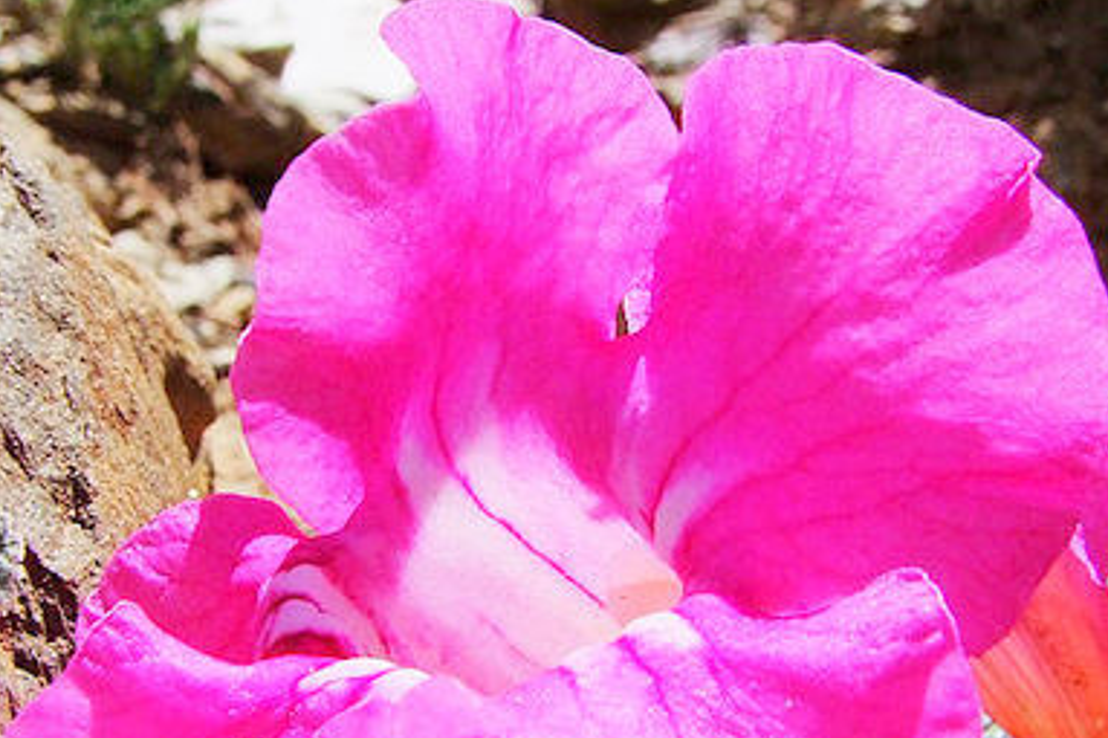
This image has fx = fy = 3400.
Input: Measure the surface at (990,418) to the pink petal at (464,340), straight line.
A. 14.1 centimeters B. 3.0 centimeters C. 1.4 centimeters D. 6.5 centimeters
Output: B.
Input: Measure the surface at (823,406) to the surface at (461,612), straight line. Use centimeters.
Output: 2.4 centimeters
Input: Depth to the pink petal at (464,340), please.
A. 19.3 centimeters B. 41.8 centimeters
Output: A.
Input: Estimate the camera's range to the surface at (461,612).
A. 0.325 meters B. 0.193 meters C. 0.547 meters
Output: B.
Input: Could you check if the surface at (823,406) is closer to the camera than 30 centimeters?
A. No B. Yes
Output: B.
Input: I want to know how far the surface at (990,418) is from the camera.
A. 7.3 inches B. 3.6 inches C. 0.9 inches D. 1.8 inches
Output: A.
